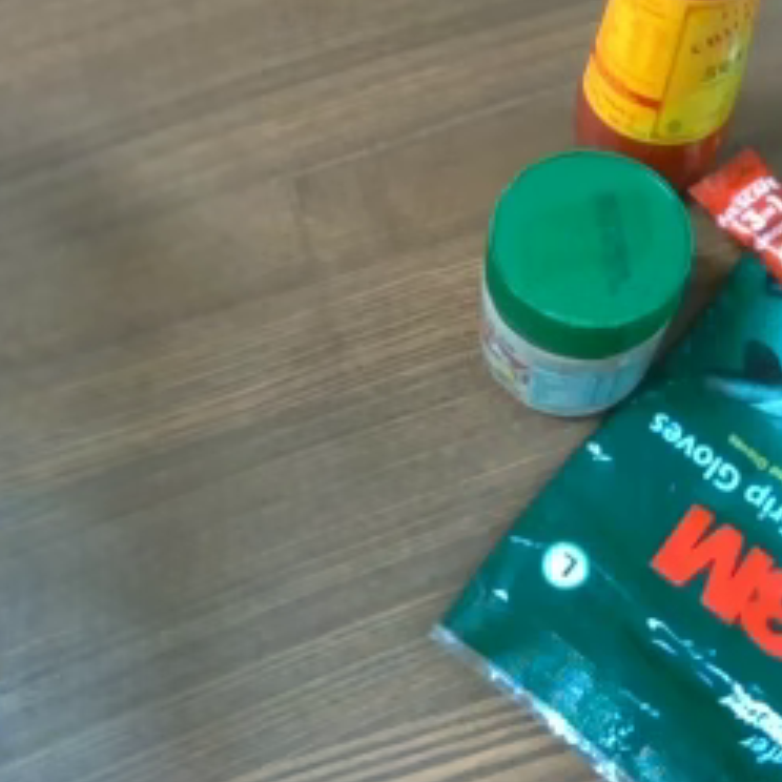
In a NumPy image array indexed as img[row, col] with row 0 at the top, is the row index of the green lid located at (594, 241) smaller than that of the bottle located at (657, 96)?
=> no
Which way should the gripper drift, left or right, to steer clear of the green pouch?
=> left
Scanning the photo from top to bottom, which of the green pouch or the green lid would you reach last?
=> the green pouch
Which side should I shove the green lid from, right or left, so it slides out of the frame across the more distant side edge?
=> right
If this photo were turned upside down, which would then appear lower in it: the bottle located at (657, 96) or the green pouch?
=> the bottle
